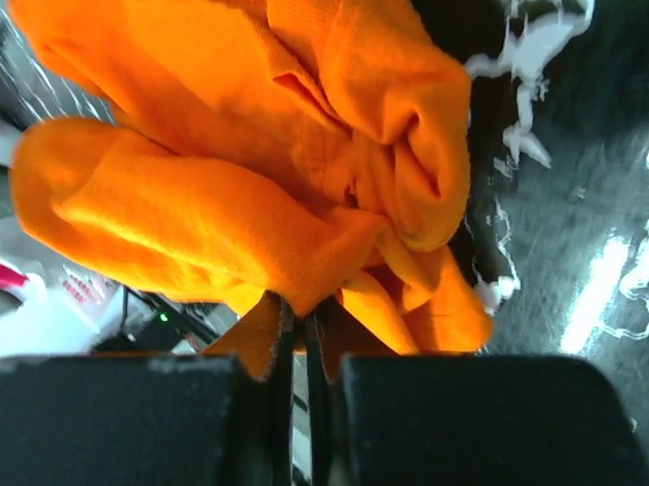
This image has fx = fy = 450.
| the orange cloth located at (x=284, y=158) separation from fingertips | 4cm |
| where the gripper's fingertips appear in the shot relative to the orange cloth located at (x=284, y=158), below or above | below |
